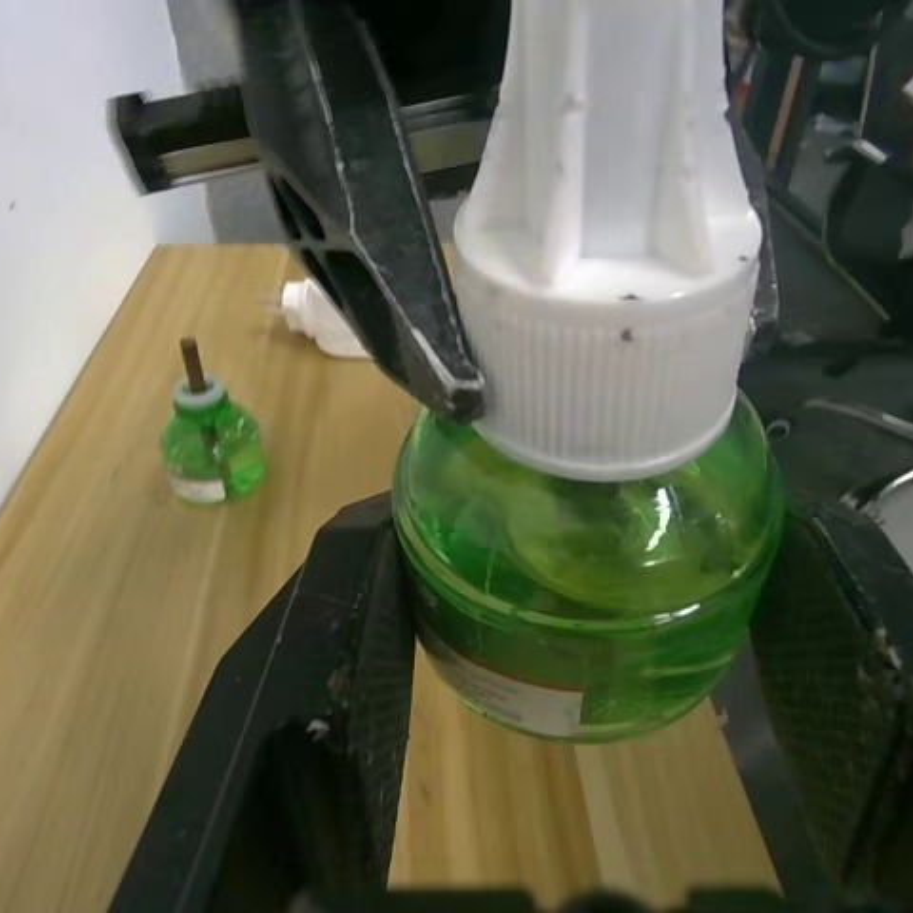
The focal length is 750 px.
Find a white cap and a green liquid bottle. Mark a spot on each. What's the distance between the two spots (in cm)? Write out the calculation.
White cap: pixel (607, 233), depth: about 5.8 cm
Green liquid bottle: pixel (582, 607), depth: about 7.0 cm
Gap across the image: about 3.1 cm
Depth gap = 7.0 - 5.8 = 1.2 cm
Straight-line distance = sqrt(gap across the image^2 + depth gap^2) = sqrt(3.1^2 + 1.2^2) = 3.3 cm
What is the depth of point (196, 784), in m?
0.056
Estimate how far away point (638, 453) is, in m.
0.063
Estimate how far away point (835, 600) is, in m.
0.069
